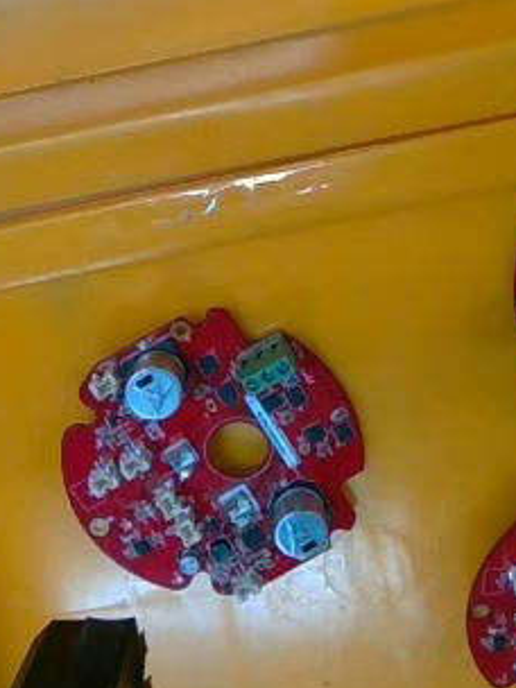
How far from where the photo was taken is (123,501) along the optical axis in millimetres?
290

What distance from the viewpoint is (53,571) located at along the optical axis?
324mm

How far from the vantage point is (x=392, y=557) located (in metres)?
0.304

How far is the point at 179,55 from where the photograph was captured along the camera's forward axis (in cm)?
24.3

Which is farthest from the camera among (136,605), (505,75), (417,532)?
(136,605)

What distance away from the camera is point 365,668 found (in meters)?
0.325

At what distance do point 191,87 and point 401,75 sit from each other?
5.3cm

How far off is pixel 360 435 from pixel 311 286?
0.053 metres

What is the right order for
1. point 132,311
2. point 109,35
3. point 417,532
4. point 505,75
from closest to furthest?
point 505,75, point 109,35, point 132,311, point 417,532

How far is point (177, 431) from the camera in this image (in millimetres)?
283

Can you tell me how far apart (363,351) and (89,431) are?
8.7 centimetres

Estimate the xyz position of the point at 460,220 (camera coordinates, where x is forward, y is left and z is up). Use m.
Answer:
(0.252, -0.059, 0.036)

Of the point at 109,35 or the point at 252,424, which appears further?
the point at 252,424

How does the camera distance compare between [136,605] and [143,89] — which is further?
[136,605]

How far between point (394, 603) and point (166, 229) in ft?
0.570

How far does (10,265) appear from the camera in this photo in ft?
0.675

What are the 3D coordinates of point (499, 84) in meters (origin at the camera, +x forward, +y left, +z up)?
(0.175, -0.049, 0.053)

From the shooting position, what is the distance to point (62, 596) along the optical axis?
12.90 inches

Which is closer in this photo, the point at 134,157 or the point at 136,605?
the point at 134,157

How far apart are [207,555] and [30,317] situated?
0.306 feet

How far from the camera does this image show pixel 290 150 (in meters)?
0.187

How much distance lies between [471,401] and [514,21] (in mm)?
126

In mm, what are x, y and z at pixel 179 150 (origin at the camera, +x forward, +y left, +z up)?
(190, 17, 42)
